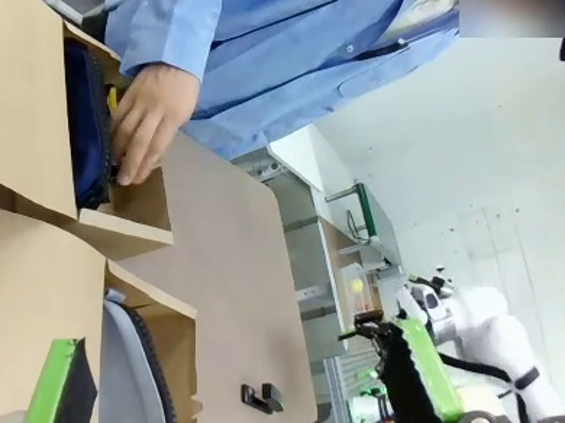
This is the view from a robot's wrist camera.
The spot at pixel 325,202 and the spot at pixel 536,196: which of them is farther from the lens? The spot at pixel 536,196.
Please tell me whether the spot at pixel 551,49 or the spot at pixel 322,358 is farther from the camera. The spot at pixel 551,49.
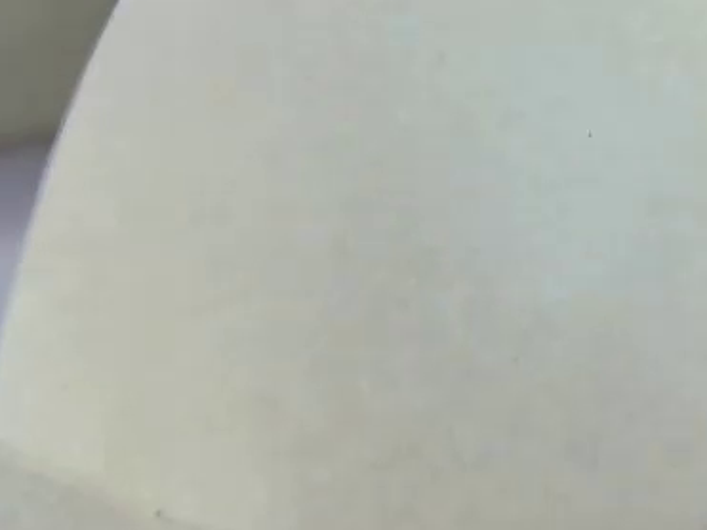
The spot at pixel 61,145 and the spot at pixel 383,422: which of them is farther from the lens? The spot at pixel 61,145.
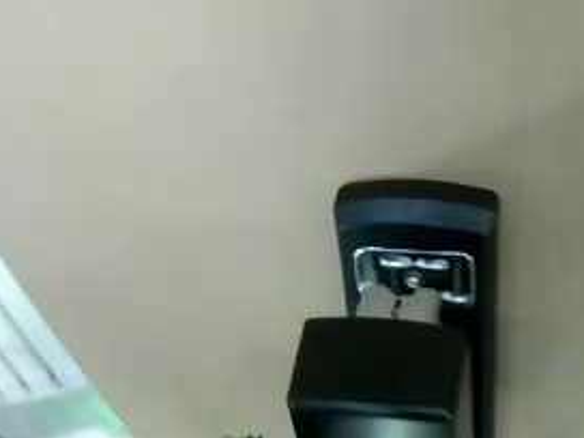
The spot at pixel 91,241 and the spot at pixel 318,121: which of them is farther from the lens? The spot at pixel 91,241.
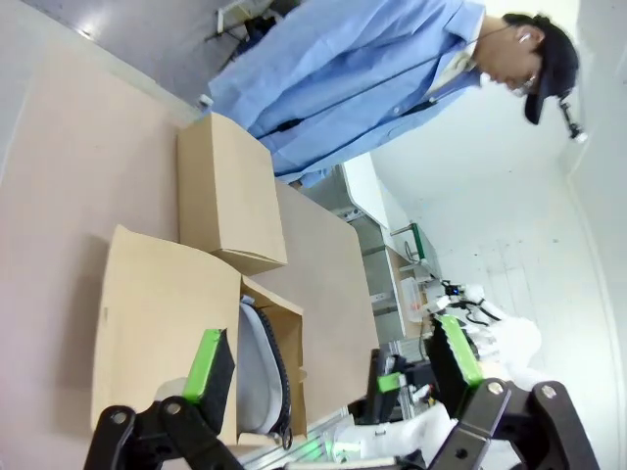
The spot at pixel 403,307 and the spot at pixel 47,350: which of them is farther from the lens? The spot at pixel 403,307.
